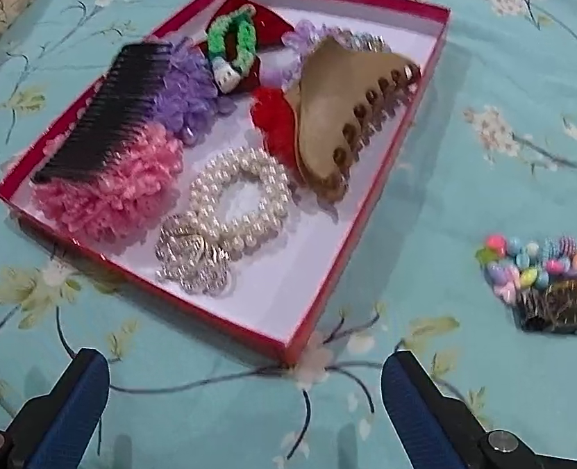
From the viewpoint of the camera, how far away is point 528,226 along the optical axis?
214 millimetres

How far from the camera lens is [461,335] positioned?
0.178m

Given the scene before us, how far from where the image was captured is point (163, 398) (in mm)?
167

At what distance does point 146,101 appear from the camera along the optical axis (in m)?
0.241

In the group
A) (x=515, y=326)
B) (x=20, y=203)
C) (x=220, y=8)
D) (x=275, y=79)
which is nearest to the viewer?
(x=515, y=326)

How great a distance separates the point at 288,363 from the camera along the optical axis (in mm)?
170

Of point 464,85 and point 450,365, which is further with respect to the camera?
point 464,85

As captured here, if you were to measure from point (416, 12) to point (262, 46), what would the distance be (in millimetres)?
128

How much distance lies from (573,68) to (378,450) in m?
0.327

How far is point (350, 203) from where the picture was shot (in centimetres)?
22.4

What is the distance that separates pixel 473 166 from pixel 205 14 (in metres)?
0.262

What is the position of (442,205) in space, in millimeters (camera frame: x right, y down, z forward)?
(84, -16, 223)

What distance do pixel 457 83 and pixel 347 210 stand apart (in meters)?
0.145

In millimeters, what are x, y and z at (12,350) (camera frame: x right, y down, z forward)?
(-139, 59, 181)

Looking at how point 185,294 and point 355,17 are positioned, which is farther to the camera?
point 355,17

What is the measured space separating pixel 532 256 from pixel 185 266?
17.9cm

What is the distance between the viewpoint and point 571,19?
29.9 cm

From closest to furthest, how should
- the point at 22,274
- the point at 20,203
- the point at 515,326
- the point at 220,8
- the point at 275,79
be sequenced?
1. the point at 515,326
2. the point at 22,274
3. the point at 20,203
4. the point at 275,79
5. the point at 220,8

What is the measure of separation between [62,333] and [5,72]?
0.343 meters

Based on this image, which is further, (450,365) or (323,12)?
(323,12)

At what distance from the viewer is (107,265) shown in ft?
0.624

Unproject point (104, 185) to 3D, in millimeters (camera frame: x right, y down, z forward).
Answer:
(-91, -25, 199)

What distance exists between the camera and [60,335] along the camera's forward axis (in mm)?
187
